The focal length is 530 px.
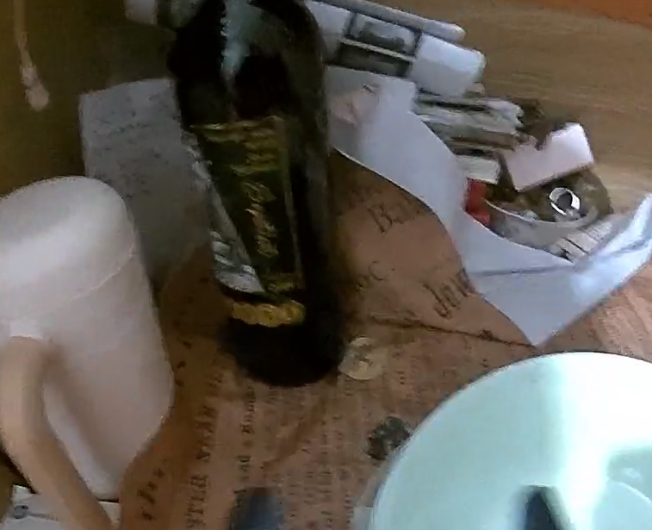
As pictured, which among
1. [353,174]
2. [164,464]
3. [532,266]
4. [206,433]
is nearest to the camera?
[164,464]

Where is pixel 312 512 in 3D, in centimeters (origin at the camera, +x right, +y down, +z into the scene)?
(-0.9, 11.4, 22.6)

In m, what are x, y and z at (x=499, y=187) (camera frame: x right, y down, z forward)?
(0.134, -0.064, 0.398)

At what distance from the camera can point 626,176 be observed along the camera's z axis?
45.5 centimetres

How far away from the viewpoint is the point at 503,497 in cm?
18.0

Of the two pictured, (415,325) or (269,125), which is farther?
(415,325)

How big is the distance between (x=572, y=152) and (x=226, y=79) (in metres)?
0.285

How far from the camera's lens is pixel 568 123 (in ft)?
1.239

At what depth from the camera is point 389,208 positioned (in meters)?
0.318

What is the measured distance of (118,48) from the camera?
0.288 metres

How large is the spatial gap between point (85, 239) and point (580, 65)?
0.413 m

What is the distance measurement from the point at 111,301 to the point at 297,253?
96mm

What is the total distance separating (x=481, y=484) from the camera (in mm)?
178

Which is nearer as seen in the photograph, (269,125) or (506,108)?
(269,125)

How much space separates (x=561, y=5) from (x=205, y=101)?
1.075 ft

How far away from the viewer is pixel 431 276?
0.321 metres

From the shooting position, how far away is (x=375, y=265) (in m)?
0.316

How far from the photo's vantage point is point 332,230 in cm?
27.9

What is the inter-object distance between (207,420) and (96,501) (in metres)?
0.105

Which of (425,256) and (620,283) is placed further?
(620,283)

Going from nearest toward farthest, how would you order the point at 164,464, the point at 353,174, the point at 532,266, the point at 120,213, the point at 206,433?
the point at 120,213 → the point at 164,464 → the point at 206,433 → the point at 353,174 → the point at 532,266

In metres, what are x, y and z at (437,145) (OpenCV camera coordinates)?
(0.067, -0.077, 0.322)

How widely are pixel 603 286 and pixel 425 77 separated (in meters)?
0.208
